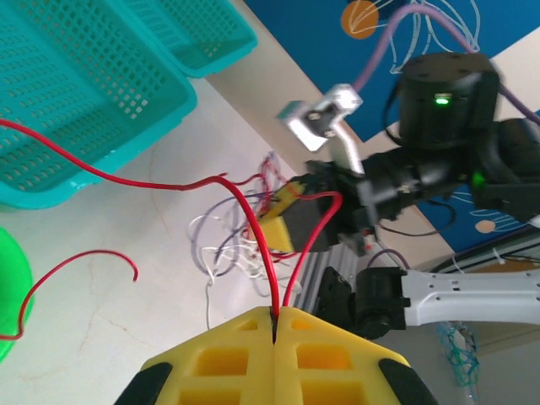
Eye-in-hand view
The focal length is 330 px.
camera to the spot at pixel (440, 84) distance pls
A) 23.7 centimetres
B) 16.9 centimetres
A
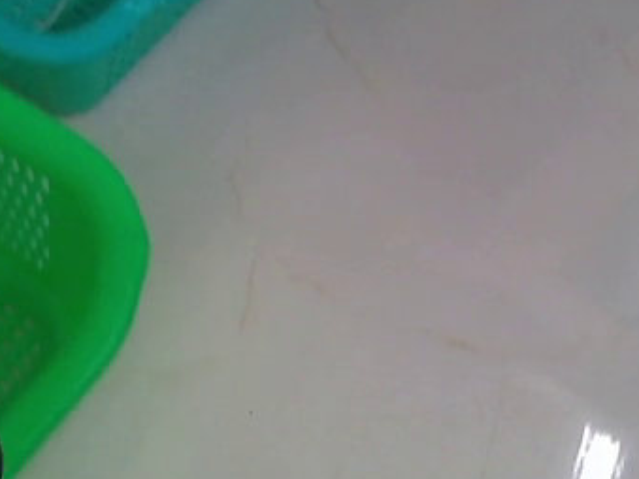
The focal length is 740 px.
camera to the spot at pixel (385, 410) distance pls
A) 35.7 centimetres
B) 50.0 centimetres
A
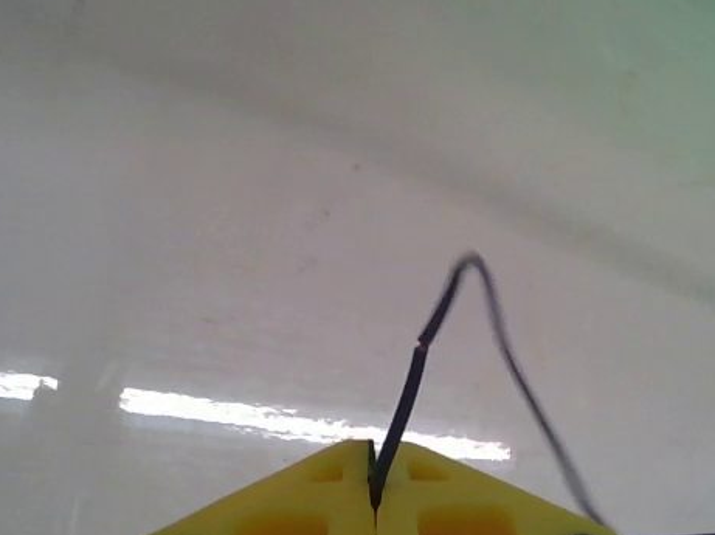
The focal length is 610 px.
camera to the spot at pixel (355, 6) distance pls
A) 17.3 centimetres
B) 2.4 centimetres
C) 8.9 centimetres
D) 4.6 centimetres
A
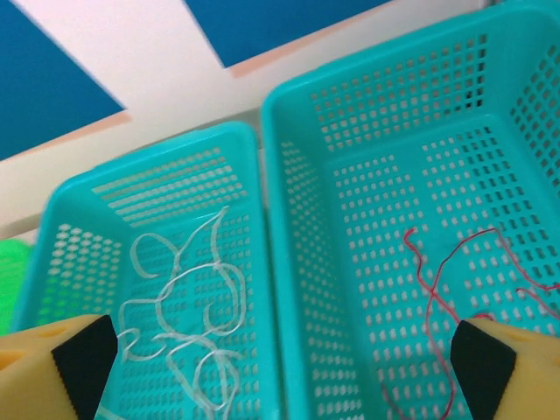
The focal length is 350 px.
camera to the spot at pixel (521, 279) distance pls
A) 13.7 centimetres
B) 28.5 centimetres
B
